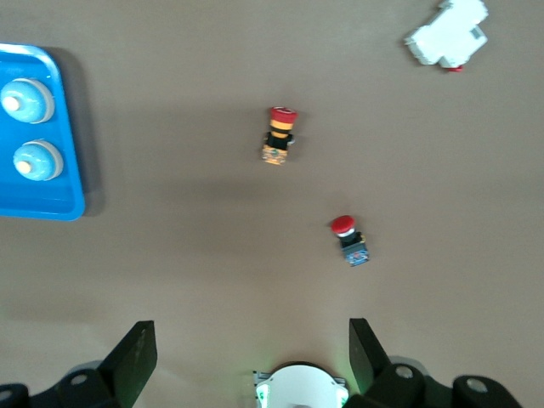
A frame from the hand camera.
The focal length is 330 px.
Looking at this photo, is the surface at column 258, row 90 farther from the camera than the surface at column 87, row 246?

No.

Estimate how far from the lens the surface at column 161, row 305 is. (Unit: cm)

63.5 centimeters.

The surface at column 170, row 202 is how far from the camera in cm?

54.7 centimeters.

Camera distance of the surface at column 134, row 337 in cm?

13.0 centimeters.

